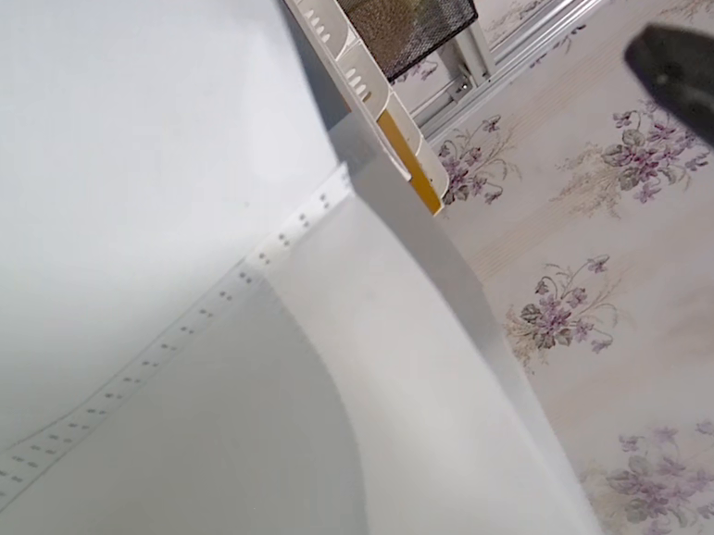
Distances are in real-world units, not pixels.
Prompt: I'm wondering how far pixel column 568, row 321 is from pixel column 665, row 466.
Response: ~0.193 m.

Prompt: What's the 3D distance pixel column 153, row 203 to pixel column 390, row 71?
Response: ~0.691 m.

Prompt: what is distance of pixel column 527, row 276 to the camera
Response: ~0.921 m.

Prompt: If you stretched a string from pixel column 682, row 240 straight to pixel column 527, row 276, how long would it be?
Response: ~0.170 m.

